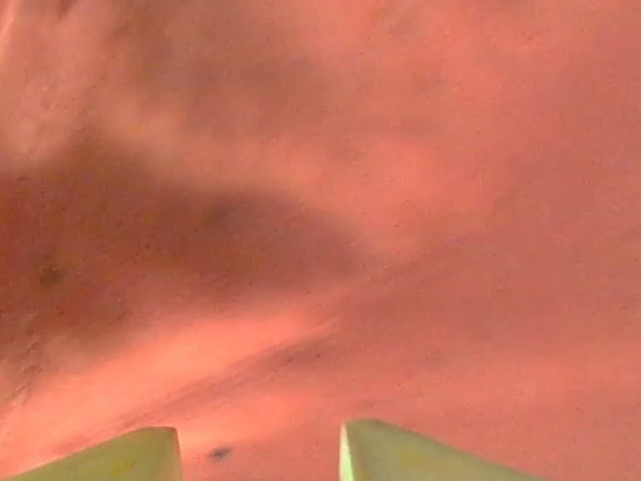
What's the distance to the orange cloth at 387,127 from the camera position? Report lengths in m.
0.117

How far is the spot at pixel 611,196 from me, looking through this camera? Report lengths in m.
0.141

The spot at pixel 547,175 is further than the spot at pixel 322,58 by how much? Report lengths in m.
0.025

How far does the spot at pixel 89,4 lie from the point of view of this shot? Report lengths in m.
0.092

